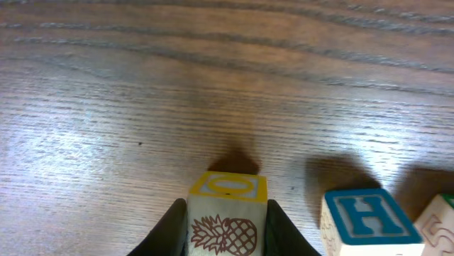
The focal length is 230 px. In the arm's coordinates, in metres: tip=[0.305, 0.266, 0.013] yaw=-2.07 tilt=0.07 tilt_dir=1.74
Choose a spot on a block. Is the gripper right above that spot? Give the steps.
Block: pixel (228, 198)
Going straight down, the gripper lands at: (224, 211)
Offset right in the picture ≈ 0.001 m
Offset up in the picture ≈ 0.014 m
Picture right, in the arm's axes = (cos(yaw), sin(yaw)) = (cos(-2.07), sin(-2.07)) = (-0.479, -0.878)
Picture up, in the arm's axes = (-sin(yaw), cos(yaw)) = (0.878, -0.479)
Move = offset right × picture right + offset up × picture up = 0.001 × (-0.479, -0.878) + 0.014 × (0.878, -0.479) = (0.012, -0.008) m
Goal = tip + move = (0.305, 0.266) + (0.012, -0.008) = (0.317, 0.258) m
Distance to move = √(0.012² + (-0.008)²) = 0.014 m
Lined up (within 0.02 m)? 0.014 < 0.02, so yes
